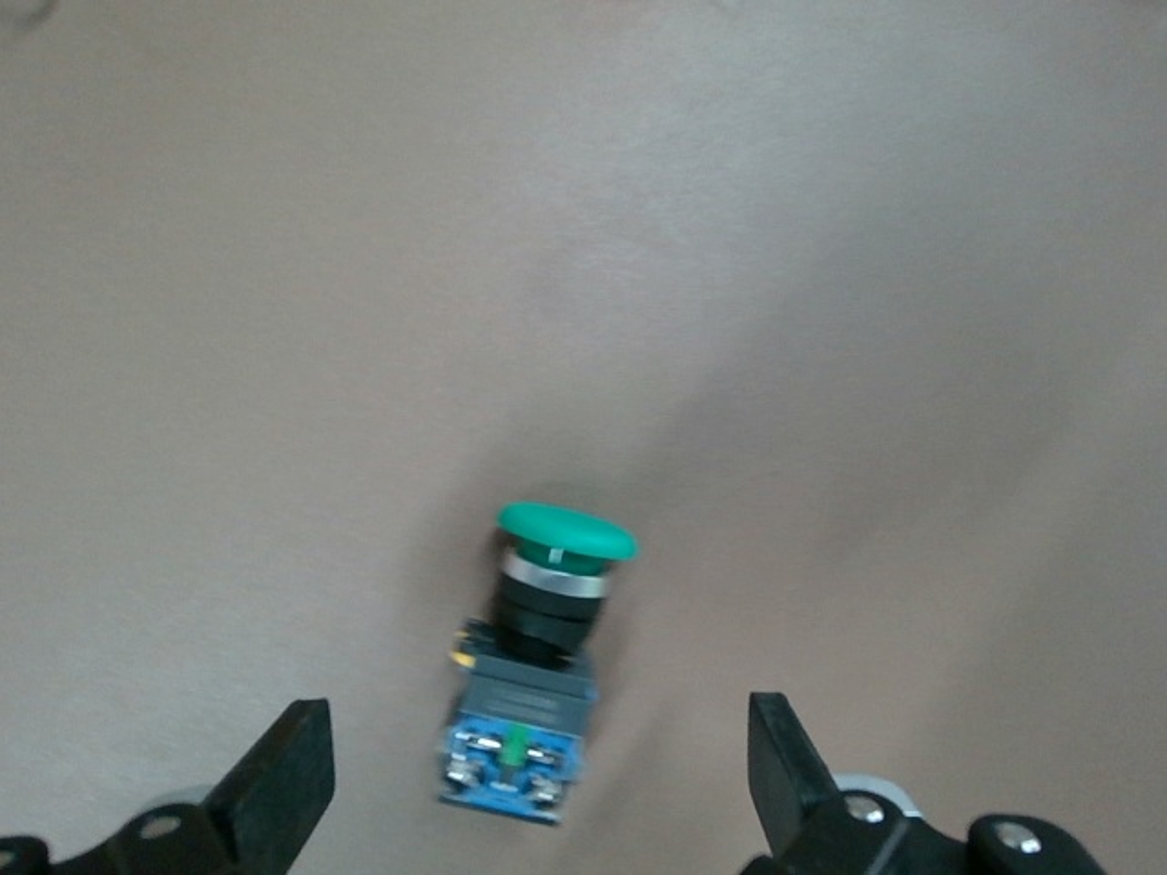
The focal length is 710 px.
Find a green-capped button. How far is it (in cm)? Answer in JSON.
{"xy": [560, 538], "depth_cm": 17.9}
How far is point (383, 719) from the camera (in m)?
0.202
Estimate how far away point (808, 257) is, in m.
0.217
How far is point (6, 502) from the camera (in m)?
0.193
